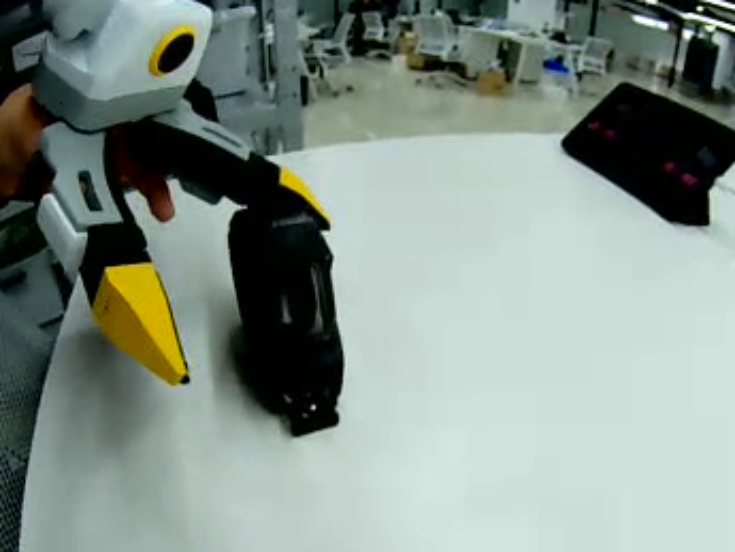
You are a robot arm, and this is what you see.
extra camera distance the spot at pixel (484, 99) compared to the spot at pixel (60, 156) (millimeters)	3363
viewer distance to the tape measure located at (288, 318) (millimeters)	207
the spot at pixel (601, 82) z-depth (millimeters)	4260
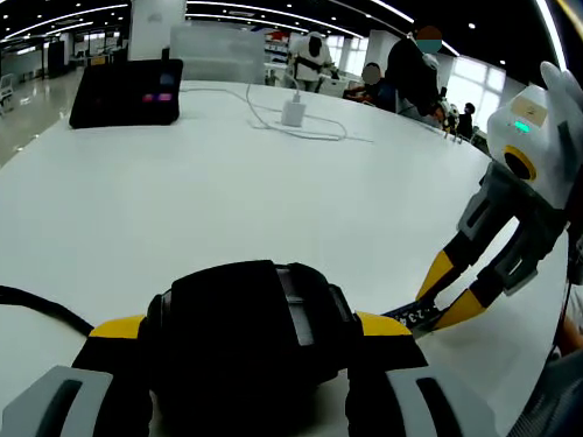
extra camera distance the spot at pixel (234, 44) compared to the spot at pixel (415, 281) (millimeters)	719
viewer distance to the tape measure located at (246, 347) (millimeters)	68
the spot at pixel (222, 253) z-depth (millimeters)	196
